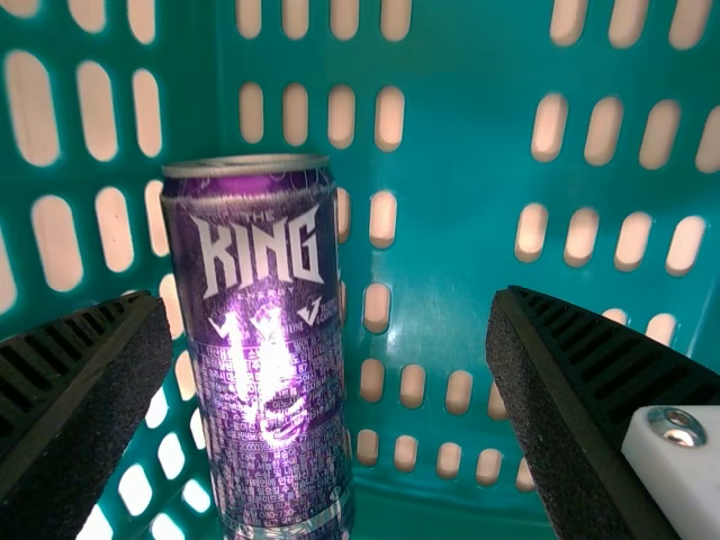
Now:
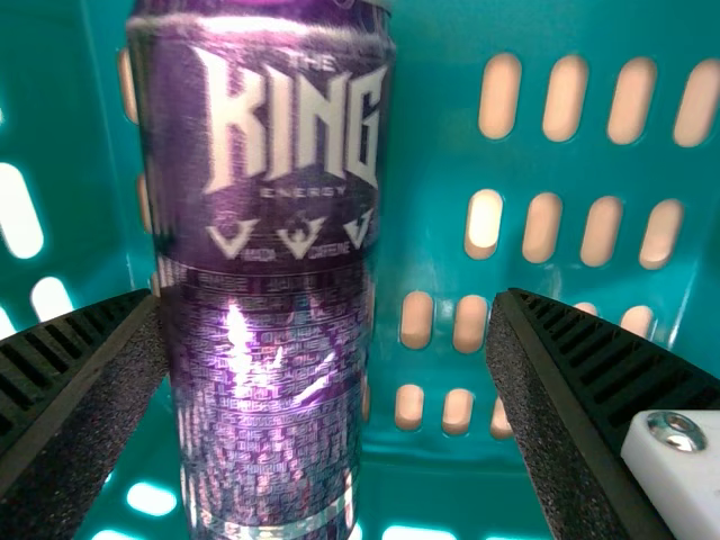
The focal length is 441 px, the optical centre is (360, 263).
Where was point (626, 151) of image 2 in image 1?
[629, 276]
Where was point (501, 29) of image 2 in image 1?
[534, 186]
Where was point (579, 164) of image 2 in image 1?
[593, 284]
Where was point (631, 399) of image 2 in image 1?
on the gripper
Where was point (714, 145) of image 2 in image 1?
[699, 276]
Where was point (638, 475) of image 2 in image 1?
on the gripper
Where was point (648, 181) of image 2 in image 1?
[647, 299]
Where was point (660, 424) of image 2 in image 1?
on the gripper
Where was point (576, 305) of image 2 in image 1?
hidden
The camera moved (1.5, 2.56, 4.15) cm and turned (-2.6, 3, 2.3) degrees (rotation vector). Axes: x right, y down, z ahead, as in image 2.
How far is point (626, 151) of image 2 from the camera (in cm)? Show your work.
Match in image 1: (629, 276)
Lens distortion: small
Corrected for the turn = (629, 276) rotated by (2.6, -3, -2.3) degrees = (598, 246)
Shift in y = 246 - 151 = 95 px
Pixels from centre = 246 - 263 = -17 px
Depth = (focal length * move down - pixels from centre * move ahead) / shift = (441 * 2.56 - (-17) * 4.15) / 95 = (1128.96 - (-70.55)) / 95 = 1199.51 / 95 = 12.6 cm
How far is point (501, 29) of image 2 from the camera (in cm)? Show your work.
Match in image 1: (534, 186)
Lens distortion: small
Corrected for the turn = (534, 186) rotated by (2.6, -3, -2.3) degrees = (506, 160)
Shift in y = 160 - 29 = 131 px
Pixels from centre = 160 - 263 = -103 px
Depth = (focal length * move down - pixels from centre * move ahead) / shift = (441 * 2.56 - (-103) * 4.15) / 131 = (1128.96 - (-427.45)) / 131 = 1556.41 / 131 = 11.9 cm
